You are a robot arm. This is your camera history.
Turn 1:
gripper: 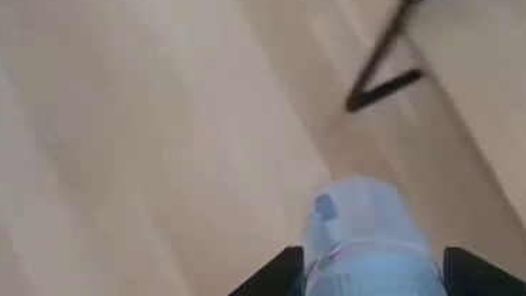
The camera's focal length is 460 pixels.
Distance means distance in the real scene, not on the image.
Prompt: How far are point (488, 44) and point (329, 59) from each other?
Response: 17.0 centimeters.

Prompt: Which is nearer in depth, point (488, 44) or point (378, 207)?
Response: Point (378, 207).

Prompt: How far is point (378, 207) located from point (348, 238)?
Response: 2.0 centimeters.

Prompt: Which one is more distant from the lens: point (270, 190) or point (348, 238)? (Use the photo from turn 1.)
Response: Point (270, 190).

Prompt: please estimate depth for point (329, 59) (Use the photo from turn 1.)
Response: 39.8 centimeters.

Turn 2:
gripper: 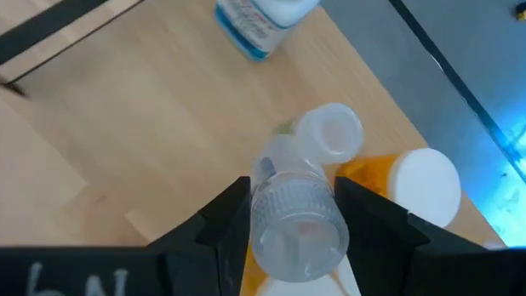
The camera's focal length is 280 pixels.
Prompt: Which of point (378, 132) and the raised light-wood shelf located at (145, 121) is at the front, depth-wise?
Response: The raised light-wood shelf located at (145, 121).

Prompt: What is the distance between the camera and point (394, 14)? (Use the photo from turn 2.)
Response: 137.9 centimeters.

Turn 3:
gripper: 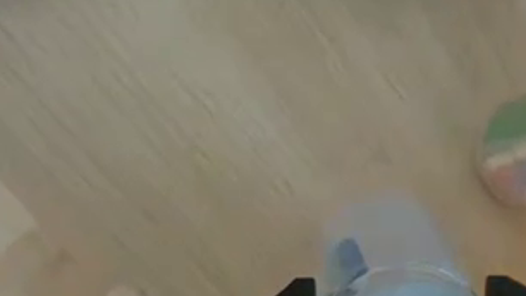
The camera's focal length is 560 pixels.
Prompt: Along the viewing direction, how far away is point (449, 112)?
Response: 16.5 centimeters.

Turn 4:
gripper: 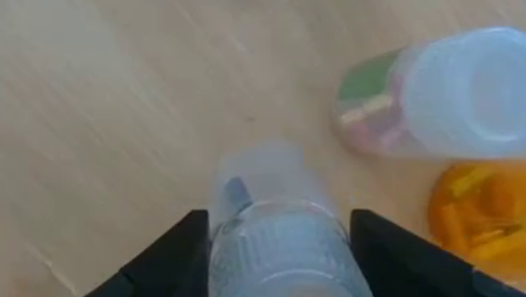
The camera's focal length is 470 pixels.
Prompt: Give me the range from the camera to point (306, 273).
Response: 8.5 centimeters.

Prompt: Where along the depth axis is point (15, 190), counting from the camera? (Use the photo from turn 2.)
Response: 27.2 centimeters.

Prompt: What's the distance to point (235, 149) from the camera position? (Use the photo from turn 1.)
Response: 37.8 centimeters.

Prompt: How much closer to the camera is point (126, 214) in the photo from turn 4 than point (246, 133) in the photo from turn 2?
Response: 4.4 centimeters.

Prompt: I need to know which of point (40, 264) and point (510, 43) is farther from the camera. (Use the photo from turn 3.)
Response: Point (40, 264).

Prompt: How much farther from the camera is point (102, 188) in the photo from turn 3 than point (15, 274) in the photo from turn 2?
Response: 12.3 centimeters.

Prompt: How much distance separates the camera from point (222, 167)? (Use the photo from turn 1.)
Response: 37.4 centimeters.

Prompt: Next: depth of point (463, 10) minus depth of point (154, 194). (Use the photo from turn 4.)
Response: 3.1 centimeters.

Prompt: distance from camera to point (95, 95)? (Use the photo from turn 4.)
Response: 14.3 centimeters.

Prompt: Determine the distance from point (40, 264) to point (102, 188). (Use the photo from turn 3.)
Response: 16.2 centimeters.

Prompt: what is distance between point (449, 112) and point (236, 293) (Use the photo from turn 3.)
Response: 8.3 centimeters.

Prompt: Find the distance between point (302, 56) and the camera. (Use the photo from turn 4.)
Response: 16.1 centimeters.

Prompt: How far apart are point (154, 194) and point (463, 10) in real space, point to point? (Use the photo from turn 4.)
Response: 13.2 centimeters.

